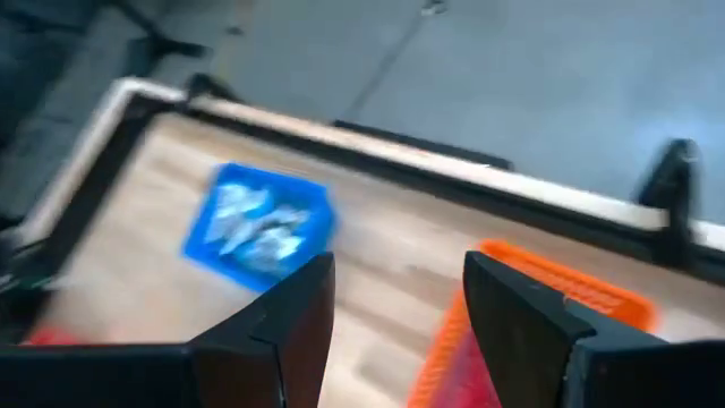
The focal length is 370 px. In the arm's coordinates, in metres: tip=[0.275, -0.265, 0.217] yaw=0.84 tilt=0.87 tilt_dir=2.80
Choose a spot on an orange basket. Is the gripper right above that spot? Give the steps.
Orange basket: pixel (566, 279)
Where the gripper would land: (498, 331)
Offset right in the picture ≈ 0.055 m
Offset up in the picture ≈ 0.027 m
Picture right, in the arm's axes = (cos(yaw), sin(yaw)) = (cos(0.84), sin(0.84)) = (0.667, 0.745)
Picture up, in the arm's axes = (-sin(yaw), cos(yaw)) = (-0.745, 0.667)
Move = offset right × picture right + offset up × picture up = 0.055 × (0.667, 0.745) + 0.027 × (-0.745, 0.667) = (0.017, 0.059) m
Goal = tip + move = (0.275, -0.265) + (0.017, 0.059) = (0.292, -0.206) m
Length of the move = √(0.017² + 0.059²) = 0.061 m
Lined up (within 0.02 m)? 0.061 ≥ 0.02, so no
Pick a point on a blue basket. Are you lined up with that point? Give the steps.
Blue basket: pixel (258, 224)
Where the gripper would land: (498, 331)
Offset right in the picture ≈ -0.219 m
Offset up in the picture ≈ 0.108 m
Picture right, in the arm's axes = (cos(yaw), sin(yaw)) = (cos(0.84), sin(0.84)) = (0.667, 0.745)
Picture up, in the arm's axes = (-sin(yaw), cos(yaw)) = (-0.745, 0.667)
Move = offset right × picture right + offset up × picture up = -0.219 × (0.667, 0.745) + 0.108 × (-0.745, 0.667) = (-0.227, -0.091) m
Goal = tip + move = (0.275, -0.265) + (-0.227, -0.091) = (0.048, -0.356) m
Length of the move = √((-0.227)² + (-0.091)²) = 0.245 m
Lined up (within 0.02 m)? 0.245 ≥ 0.02, so no
